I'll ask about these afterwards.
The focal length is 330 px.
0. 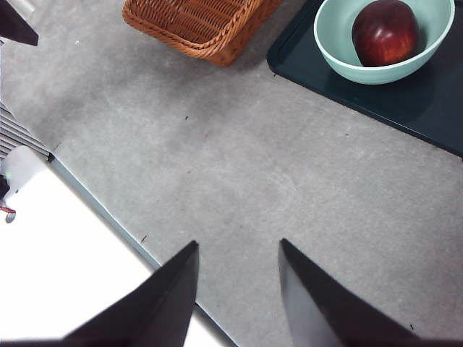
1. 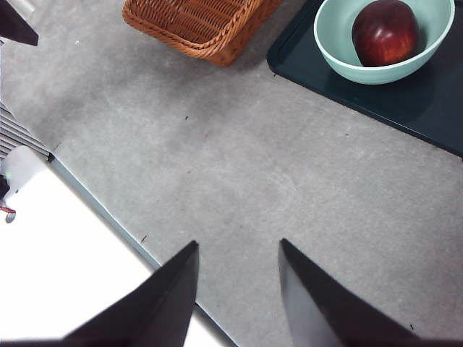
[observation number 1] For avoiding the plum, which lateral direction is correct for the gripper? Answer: left
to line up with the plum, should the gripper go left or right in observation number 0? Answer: right
